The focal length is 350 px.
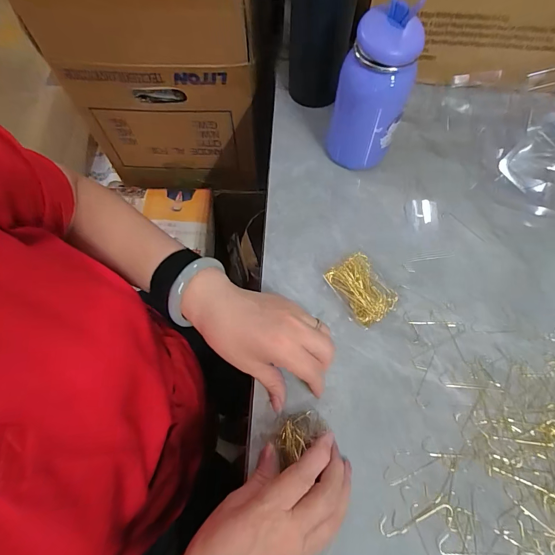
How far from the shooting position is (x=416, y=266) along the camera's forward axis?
1.261 ft

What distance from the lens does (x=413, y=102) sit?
47.5cm

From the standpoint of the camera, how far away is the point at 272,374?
1.015 ft

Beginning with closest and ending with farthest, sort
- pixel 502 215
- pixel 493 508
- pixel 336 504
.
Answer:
pixel 336 504 → pixel 493 508 → pixel 502 215

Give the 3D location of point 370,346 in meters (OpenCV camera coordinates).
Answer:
(0.093, 0.069, 0.351)

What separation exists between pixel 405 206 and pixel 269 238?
0.165 metres

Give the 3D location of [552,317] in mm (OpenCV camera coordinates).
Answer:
(283, 41, 358)

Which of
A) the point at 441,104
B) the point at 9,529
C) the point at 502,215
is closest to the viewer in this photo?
the point at 9,529

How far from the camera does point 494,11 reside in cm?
40.2

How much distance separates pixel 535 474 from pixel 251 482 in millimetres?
249

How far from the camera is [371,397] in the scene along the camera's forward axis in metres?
0.334

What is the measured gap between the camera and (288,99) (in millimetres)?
479

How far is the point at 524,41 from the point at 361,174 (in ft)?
0.836

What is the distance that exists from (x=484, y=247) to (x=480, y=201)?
0.061m

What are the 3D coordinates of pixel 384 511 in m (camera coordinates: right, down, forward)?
(0.090, 0.197, 0.294)

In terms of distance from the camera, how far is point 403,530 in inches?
11.40

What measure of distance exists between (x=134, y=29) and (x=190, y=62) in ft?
0.272

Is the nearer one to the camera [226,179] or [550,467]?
[550,467]

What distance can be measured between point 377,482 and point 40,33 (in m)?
0.714

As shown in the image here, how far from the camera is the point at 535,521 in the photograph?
0.293 m

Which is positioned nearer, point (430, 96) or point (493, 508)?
point (493, 508)

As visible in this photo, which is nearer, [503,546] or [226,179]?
[503,546]

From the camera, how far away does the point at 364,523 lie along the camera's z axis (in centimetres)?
29.1
